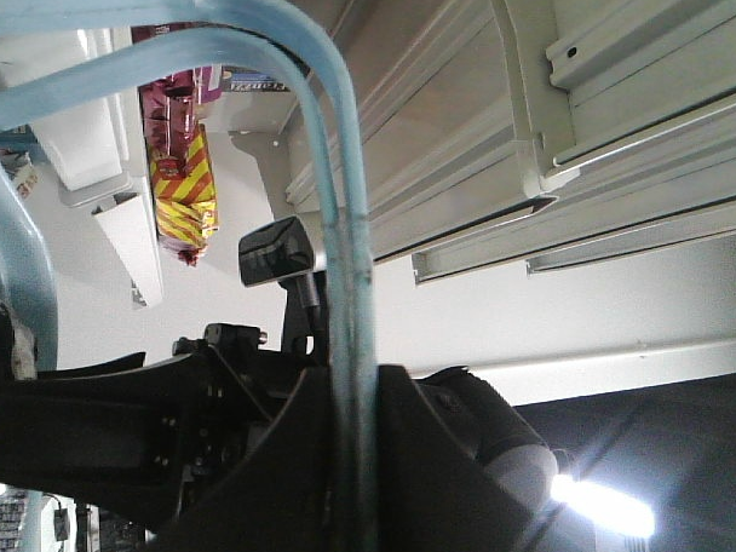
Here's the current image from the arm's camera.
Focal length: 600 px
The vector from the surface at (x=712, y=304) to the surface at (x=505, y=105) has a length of 165.1 cm.
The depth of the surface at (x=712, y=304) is 181.5 cm.
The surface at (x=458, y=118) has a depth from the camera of 54.9 cm.
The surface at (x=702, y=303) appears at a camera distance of 180.4 cm.
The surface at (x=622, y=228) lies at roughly 81.7 cm from the camera.
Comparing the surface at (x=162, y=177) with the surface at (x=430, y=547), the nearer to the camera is the surface at (x=430, y=547).
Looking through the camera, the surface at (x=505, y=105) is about 46.0 cm away.
